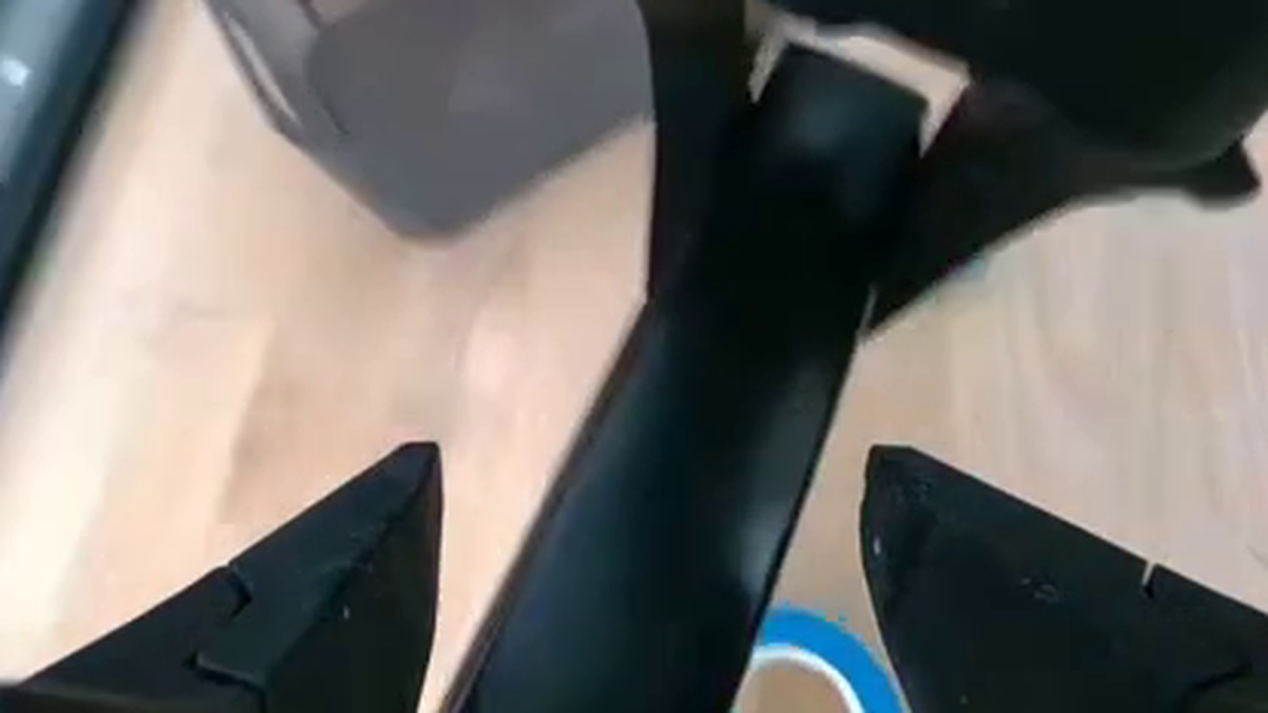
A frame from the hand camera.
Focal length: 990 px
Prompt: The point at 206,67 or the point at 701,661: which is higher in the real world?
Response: the point at 701,661

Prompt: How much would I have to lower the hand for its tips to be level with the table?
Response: 0.200 m

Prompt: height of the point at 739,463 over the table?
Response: 0.180 m

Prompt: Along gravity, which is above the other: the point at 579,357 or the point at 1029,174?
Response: the point at 1029,174

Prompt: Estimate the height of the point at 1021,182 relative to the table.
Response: 0.172 m

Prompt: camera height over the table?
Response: 0.308 m

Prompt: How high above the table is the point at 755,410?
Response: 0.177 m

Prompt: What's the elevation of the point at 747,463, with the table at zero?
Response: 0.179 m

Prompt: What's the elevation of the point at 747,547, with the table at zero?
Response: 0.181 m

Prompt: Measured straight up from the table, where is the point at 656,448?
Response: 0.183 m

